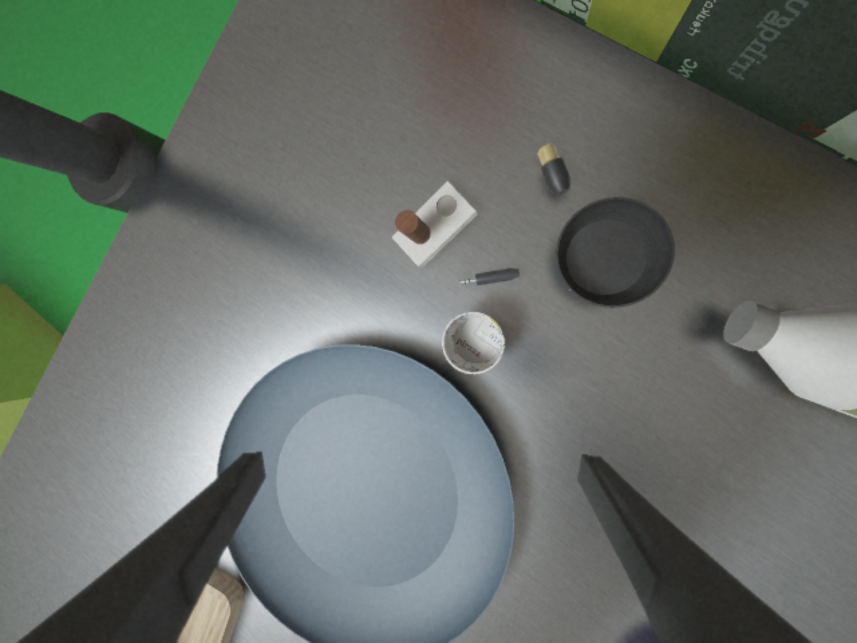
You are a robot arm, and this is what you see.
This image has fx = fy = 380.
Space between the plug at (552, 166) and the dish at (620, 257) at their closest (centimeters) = 2
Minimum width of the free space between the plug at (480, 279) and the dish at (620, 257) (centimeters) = 3
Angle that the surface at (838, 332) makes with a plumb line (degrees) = 54
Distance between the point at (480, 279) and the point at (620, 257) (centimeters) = 11
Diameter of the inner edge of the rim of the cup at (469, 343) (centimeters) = 4
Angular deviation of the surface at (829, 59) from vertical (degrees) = 0
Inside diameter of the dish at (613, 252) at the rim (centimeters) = 7
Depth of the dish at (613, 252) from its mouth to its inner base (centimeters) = 2
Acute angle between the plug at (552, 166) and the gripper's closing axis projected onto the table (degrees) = 69
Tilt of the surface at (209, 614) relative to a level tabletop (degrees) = 0
